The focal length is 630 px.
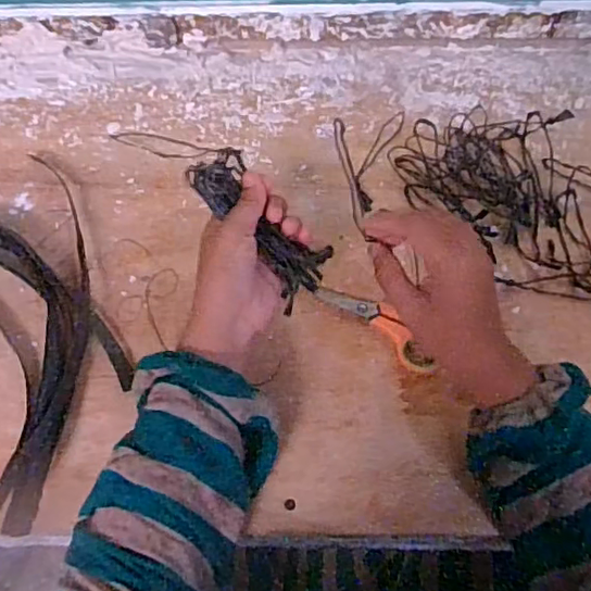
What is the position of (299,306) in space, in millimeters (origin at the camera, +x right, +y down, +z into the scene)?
(3, 9, 517)

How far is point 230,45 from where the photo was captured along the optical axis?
665 mm

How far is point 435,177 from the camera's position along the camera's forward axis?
0.566 meters

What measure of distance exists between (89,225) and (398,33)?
0.365m

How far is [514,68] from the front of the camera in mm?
643

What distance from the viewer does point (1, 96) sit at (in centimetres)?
64.0

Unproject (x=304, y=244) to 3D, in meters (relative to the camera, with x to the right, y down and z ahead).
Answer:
(0.007, -0.037, 0.464)

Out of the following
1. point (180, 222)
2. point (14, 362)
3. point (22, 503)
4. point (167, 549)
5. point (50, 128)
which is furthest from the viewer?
point (50, 128)

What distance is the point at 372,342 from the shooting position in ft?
1.645

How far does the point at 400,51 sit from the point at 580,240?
27.1 centimetres

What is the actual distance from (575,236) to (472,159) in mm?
113

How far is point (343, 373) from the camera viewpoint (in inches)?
19.43

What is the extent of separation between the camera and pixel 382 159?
583 mm

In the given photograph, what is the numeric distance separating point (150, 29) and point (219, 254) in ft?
1.095

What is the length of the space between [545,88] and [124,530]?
55.2 cm

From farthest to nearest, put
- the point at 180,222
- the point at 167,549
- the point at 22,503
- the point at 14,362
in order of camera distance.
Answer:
the point at 180,222 → the point at 14,362 → the point at 22,503 → the point at 167,549

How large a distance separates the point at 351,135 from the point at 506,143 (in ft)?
0.476

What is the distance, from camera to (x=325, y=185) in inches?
22.64

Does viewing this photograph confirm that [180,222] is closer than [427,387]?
No

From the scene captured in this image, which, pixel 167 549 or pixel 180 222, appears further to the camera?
pixel 180 222

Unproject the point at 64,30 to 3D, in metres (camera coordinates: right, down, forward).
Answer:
(-0.238, -0.273, 0.656)

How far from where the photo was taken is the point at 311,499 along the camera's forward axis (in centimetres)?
44.6

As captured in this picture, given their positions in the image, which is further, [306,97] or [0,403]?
[306,97]
